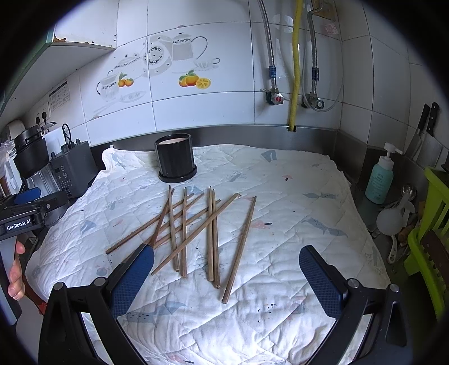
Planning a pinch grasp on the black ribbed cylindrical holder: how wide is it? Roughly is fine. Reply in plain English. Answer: In reality, the black ribbed cylindrical holder is 100 mm wide.
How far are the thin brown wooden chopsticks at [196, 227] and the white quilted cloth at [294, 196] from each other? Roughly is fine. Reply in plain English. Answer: The thin brown wooden chopsticks and the white quilted cloth sit about 226 mm from each other.
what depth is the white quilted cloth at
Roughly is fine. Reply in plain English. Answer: The camera depth at the white quilted cloth is 371 mm.
